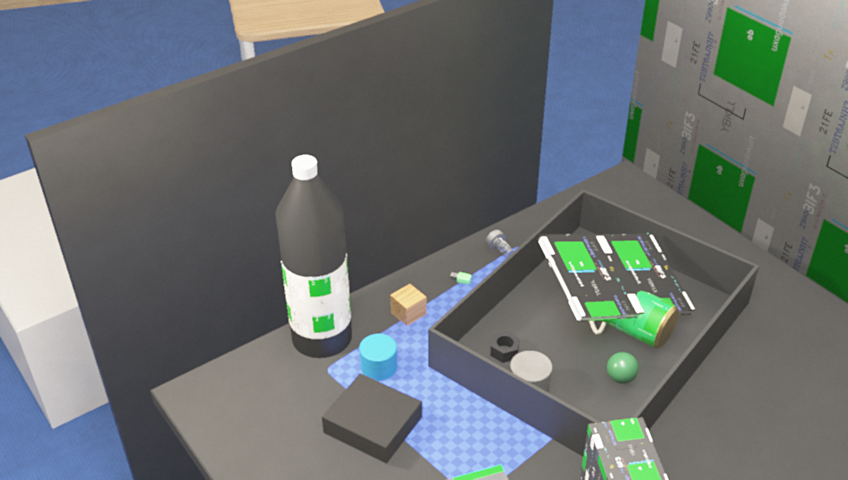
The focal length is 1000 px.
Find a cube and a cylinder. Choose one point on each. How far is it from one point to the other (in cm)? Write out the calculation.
Cube: pixel (408, 304), depth ≈ 145.5 cm
Cylinder: pixel (378, 357), depth ≈ 136.8 cm
Difference across the image ≈ 7.8 cm
Depth difference = 145.5 − 136.8 = 8.7 cm
Distance = √(difference across the image² + depth difference²) = √(7.8² + 8.7²) = 11.7 cm
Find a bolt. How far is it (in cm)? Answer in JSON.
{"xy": [498, 242], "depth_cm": 158.7}
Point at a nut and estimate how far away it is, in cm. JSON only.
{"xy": [504, 341], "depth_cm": 143.3}
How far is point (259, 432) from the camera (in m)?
1.325
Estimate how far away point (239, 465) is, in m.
1.284
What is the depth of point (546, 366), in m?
1.351
